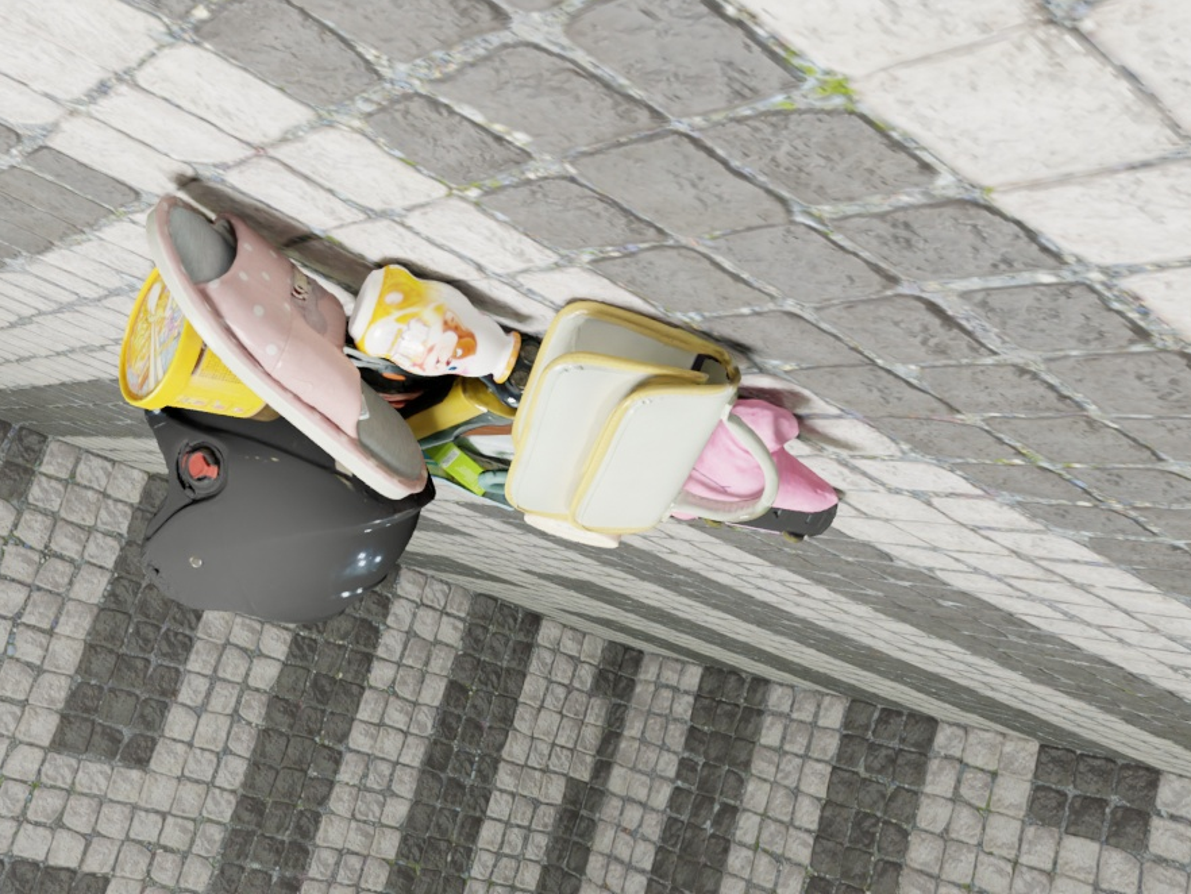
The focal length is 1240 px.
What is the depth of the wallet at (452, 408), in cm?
101.8
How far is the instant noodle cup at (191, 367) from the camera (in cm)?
97.7
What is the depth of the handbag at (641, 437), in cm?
79.5
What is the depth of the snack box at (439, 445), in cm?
123.3
